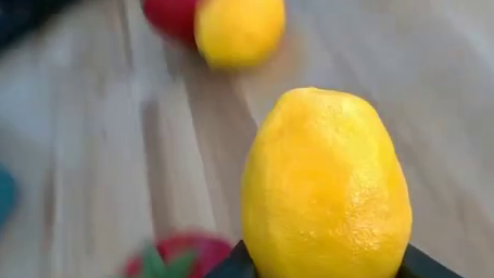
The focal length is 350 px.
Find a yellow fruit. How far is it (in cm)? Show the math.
Position in the image: (326, 209)
Endpoints: (245, 167), (405, 247)
Apparent size = sqrt((405 - 245)^2 + (247 - 167)^2) = 179 px
True size: about 4.3 cm
Depth = focal length * true size / apparent size = 350 * 4.3 / 179 = 8.4 cm
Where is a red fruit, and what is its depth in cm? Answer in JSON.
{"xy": [174, 27], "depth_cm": 25.1}
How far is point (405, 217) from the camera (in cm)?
8.4
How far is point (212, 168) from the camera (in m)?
0.230
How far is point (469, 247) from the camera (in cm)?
15.7
